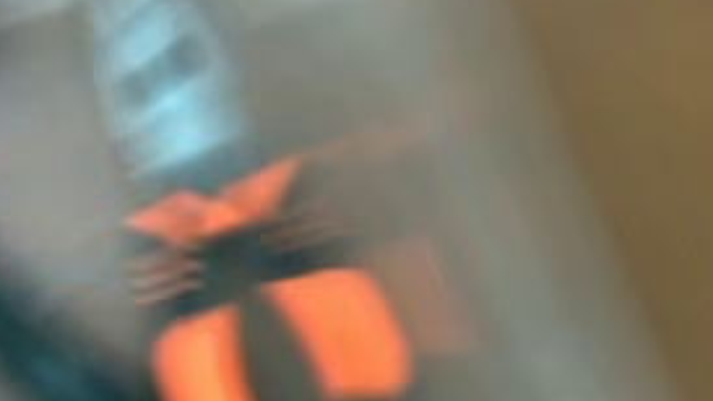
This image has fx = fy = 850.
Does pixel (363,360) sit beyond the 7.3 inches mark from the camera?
Yes

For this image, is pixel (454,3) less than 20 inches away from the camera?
Yes

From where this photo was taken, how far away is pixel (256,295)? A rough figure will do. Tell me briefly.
Pixel (256,295) has a depth from the camera of 9 inches.

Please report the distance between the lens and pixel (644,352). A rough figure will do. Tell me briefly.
In this image, the depth of pixel (644,352) is roughly 11 inches.

